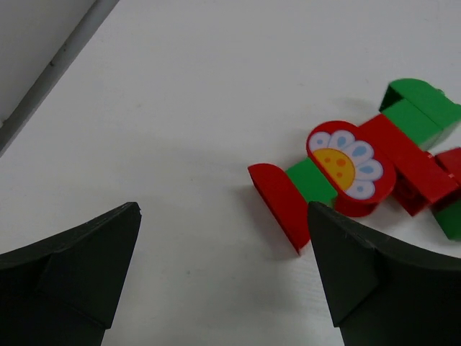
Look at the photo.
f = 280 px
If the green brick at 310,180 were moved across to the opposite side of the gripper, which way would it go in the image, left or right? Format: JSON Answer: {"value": "left"}
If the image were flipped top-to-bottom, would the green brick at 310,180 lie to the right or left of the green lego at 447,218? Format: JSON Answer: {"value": "left"}
